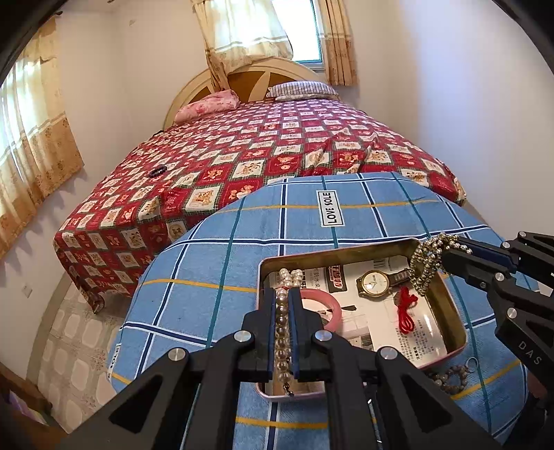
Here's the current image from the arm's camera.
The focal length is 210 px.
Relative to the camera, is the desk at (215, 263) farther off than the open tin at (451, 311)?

Yes.

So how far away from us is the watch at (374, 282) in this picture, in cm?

22.2 cm.

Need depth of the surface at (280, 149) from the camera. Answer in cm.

59.0 cm.

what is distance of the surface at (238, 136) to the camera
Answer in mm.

848 mm.

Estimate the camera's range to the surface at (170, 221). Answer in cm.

49.7 cm.

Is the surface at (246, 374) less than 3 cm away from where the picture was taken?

No.

